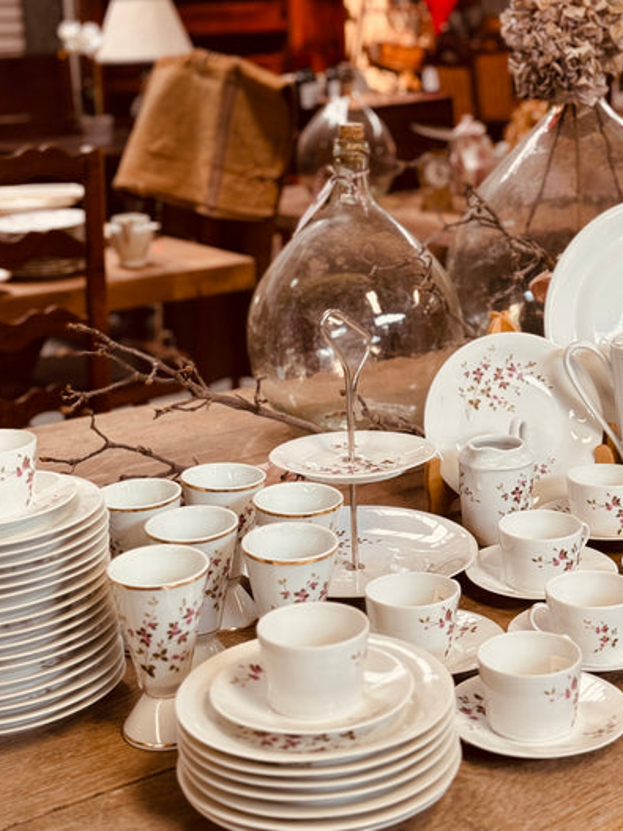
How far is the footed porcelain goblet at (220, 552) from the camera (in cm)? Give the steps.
Endpoints: (171, 509), (221, 650)
Physical span: about 12.1 cm
Apparent span = sqrt((221 - 171)^2 + (650 - 509)^2) = 150 px
Focal length: about 1270 px
Depth = focal length * physical span / apparent span = 1270 * 12.1 / 150 = 102.4 cm
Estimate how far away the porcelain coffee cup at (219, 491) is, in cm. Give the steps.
Endpoints: (179, 479), (266, 479)
Physical span: about 7.6 cm
Apparent span = 266 - 179 = 87 px
Depth = focal length * physical span / apparent span = 1270 * 7.6 / 87 = 110.9 cm
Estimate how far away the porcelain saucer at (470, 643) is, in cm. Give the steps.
Endpoints: (473, 612), (456, 675)
Physical span: about 5.5 cm
Apparent span = sqrt((473 - 456)^2 + (675 - 612)^2) = 65 px
Depth = focal length * physical span / apparent span = 1270 * 5.5 / 65 = 107.5 cm
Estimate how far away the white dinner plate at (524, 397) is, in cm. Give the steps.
Endpoints: (424, 433), (602, 433)
Physical span: about 19.5 cm
Apparent span = 602 - 424 = 178 px
Depth = focal length * physical span / apparent span = 1270 * 19.5 / 178 = 139.1 cm
